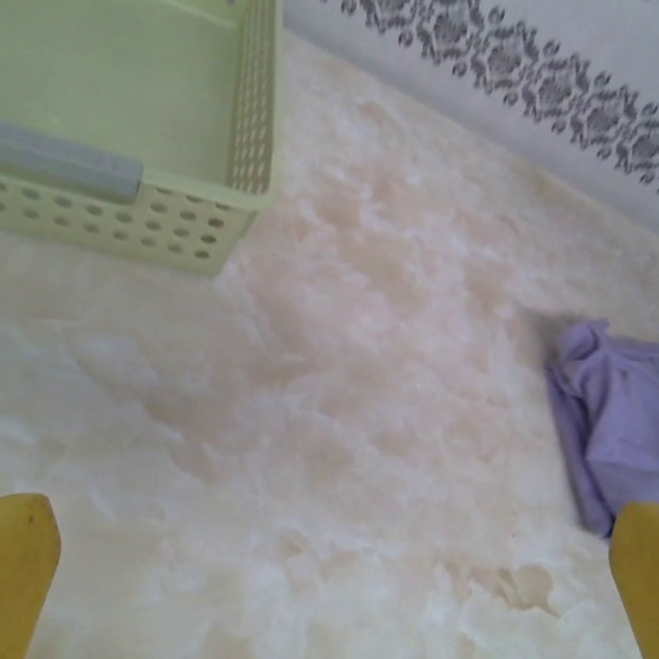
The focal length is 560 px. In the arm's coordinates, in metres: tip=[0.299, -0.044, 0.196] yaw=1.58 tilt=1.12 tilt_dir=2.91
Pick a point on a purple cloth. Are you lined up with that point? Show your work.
Purple cloth: at (639, 407)
Spot straight below the gripper: (137, 635)
Offset right in the picture ≈ 0.303 m
Offset up in the picture ≈ 0.148 m
Picture right, in the arm's axes = (cos(yaw), sin(yaw)) = (cos(1.58), sin(1.58)) = (-0.009, 1.000)
Picture up, in the arm's axes = (-sin(yaw), cos(yaw)) = (-1.000, -0.009)
Move = offset right × picture right + offset up × picture up = 0.303 × (-0.009, 1.000) + 0.148 × (-1.000, -0.009) = (-0.151, 0.302) m
Target = tip + move = (0.299, -0.044) + (-0.151, 0.302) = (0.148, 0.258) m
Length of the move = √((-0.151)² + 0.302²) = 0.338 m
Lined up (within 0.02 m)? 0.338 ≥ 0.02, so no
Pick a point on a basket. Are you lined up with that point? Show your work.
Basket: at (99, 115)
Spot straight below the gripper: (137, 635)
Offset right in the picture ≈ -0.084 m
Offset up in the picture ≈ 0.294 m
Picture right, in the arm's axes = (cos(yaw), sin(yaw)) = (cos(1.58), sin(1.58)) = (-0.009, 1.000)
Picture up, in the arm's axes = (-sin(yaw), cos(yaw)) = (-1.000, -0.009)
Move = offset right × picture right + offset up × picture up = -0.084 × (-0.009, 1.000) + 0.294 × (-1.000, -0.009) = (-0.293, -0.087) m
Target = tip + move = (0.299, -0.044) + (-0.293, -0.087) = (0.006, -0.131) m
Length of the move = √((-0.293)² + (-0.087)²) = 0.306 m
Lined up (within 0.02 m)? 0.306 ≥ 0.02, so no
